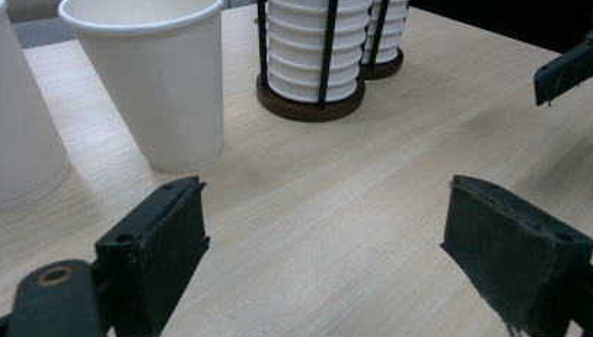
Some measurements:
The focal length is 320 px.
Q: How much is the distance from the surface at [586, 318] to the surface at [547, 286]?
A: 0.007 m
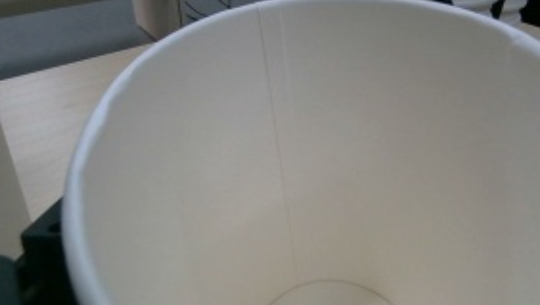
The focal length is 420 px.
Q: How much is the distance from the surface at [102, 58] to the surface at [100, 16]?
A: 1.988 m
